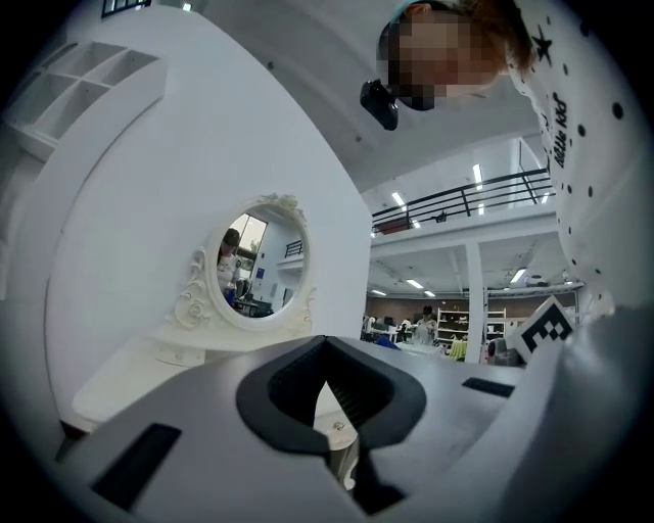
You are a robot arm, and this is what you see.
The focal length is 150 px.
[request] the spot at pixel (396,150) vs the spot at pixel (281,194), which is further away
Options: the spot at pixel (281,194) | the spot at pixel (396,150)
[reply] the spot at pixel (396,150)
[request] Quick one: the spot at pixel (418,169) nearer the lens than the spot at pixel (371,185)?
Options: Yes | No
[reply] Yes
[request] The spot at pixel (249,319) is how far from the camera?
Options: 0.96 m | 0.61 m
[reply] 0.61 m
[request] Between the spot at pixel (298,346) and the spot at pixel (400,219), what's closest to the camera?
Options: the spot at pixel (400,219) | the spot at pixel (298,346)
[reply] the spot at pixel (298,346)
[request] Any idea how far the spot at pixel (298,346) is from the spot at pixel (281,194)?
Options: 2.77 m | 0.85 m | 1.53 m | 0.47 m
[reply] 0.85 m
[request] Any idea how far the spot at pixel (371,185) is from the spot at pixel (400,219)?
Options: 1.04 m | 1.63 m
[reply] 1.63 m
